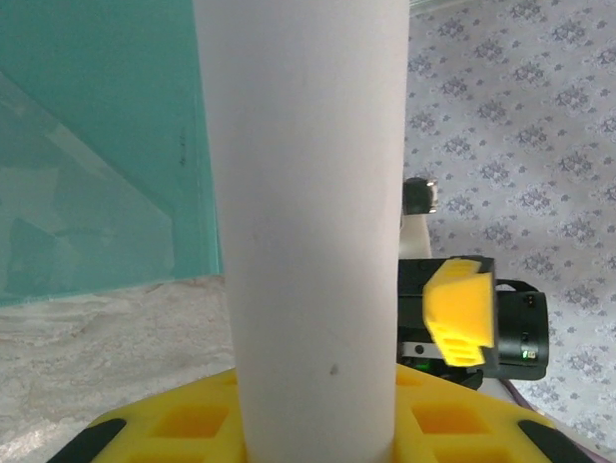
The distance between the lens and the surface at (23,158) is 27.5 cm.
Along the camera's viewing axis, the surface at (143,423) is 6.2 cm out.
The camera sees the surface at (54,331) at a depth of 28.8 cm.
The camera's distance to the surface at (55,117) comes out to 29.7 cm.
